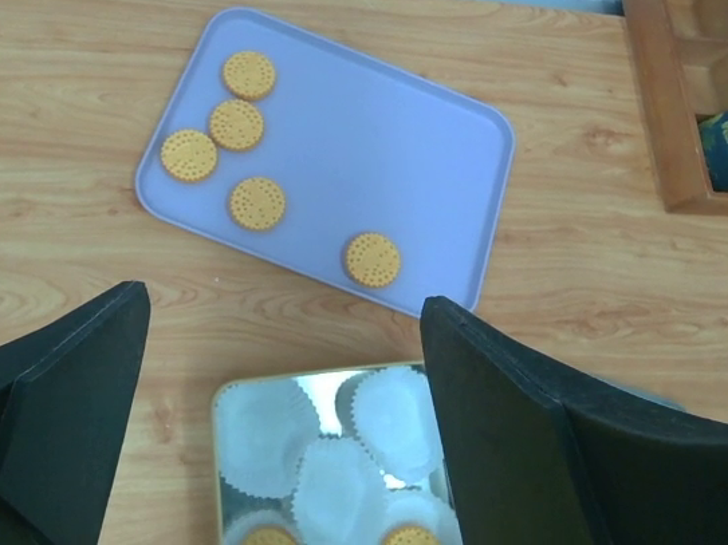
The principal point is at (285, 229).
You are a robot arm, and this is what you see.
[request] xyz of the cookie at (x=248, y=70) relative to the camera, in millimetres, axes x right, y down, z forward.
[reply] (-33, -144, 525)
